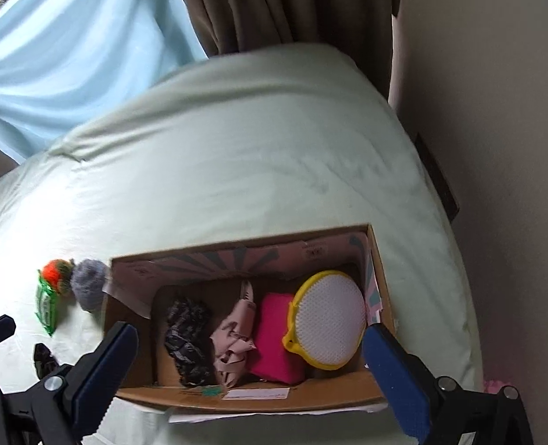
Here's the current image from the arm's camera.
What's the z-distance of the surface at (112, 171) from the camera (cm)? Return JSON.
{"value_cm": 52.0}

What's the z-distance of the small dark scrap at (42, 356) from the camera (cm)? Return JSON.
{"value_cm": 32.0}

What's the z-distance of the surface at (69, 201) from the camera (cm)? Return JSON.
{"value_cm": 51.5}

